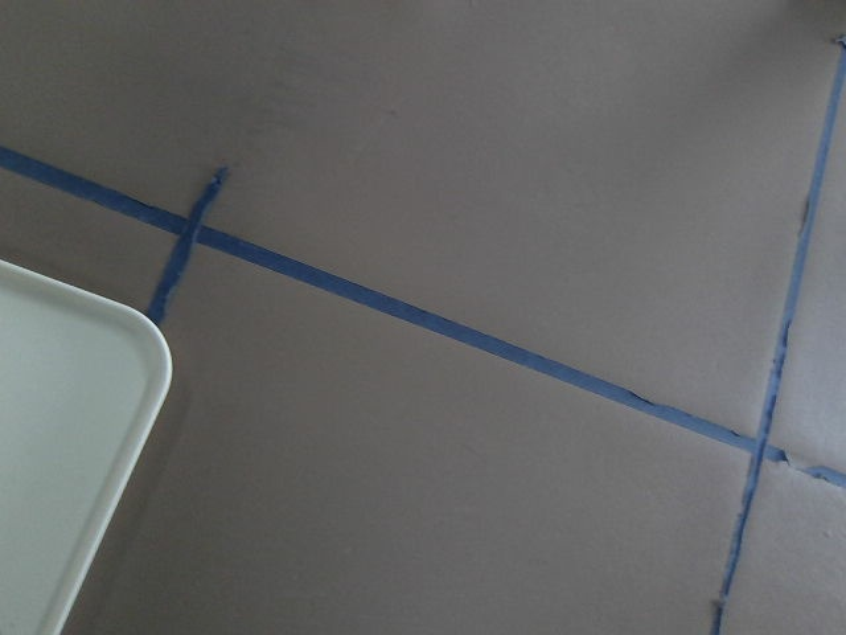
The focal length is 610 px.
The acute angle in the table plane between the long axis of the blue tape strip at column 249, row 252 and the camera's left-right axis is 19°.
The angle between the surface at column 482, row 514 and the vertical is 90°.
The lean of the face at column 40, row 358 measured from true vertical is 90°.
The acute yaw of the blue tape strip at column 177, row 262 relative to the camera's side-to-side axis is 69°.
